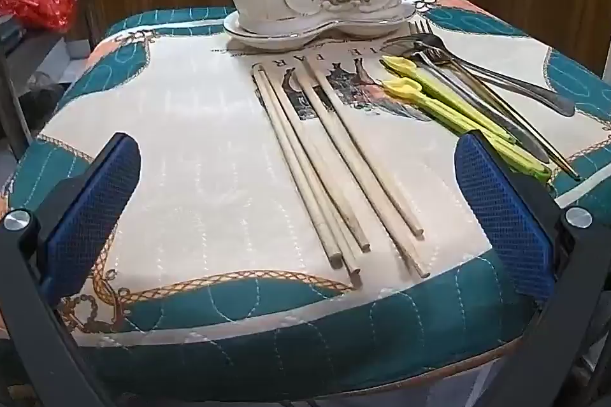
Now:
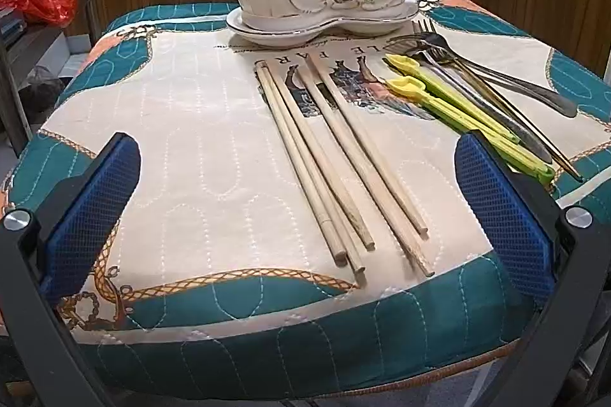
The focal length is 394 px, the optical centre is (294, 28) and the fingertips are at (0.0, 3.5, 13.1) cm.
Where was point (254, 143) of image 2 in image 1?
[251, 146]
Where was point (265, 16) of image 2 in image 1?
[261, 19]
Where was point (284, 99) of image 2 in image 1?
[281, 101]
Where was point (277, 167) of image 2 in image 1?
[273, 171]
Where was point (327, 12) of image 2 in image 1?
[323, 14]
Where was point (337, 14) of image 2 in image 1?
[334, 17]
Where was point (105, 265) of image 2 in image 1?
[103, 268]
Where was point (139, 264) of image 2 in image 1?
[137, 267]
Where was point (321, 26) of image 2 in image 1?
[317, 29]
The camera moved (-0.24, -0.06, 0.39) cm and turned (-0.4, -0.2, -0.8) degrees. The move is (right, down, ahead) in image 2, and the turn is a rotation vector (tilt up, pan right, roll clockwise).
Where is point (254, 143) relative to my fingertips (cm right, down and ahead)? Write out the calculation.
Match in image 1: (251, 146)
Lens distortion: small
With the camera's turn undone = (251, 146) rotated by (0.4, 0.2, 0.8) degrees = (251, 142)
Shift in x = 251 - 254 = -3 px, too small to triangulate
Estimated depth: about 21.5 cm
Right of the camera: about -2.2 cm
Down from the camera: about 6.5 cm
Offset = (right, down, depth) - fingertips = (-2.2, 6.5, 21.5) - (0.0, 3.5, 13.1) = (-2.2, 3.0, 8.4) cm
Would the fingertips close on that exact spot? no
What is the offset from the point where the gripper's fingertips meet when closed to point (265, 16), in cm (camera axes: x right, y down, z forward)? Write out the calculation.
Match in image 1: (261, 19)
Lens distortion: small
With the camera's turn undone = (261, 19) rotated by (0.4, 0.2, 0.8) degrees = (263, 16)
Shift in x = 263 - 265 = -2 px, too small to triangulate
Estimated depth: about 33.5 cm
Right of the camera = (x - centre x) * depth / focal length = (265 - 294) * 33.5 / 394 = -2.5 cm
Down from the camera = (y - centre y) * depth / focal length = (16 - 28) * 33.5 / 394 = -1.0 cm
Offset = (right, down, depth) - fingertips = (-2.5, -1.0, 33.5) - (0.0, 3.5, 13.1) = (-2.5, -4.5, 20.4) cm
Would the fingertips close on that exact spot? no
